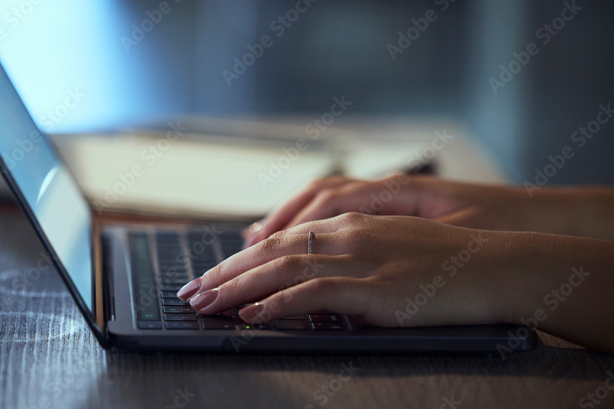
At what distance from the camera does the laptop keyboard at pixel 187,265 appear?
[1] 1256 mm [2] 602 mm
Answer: [2]
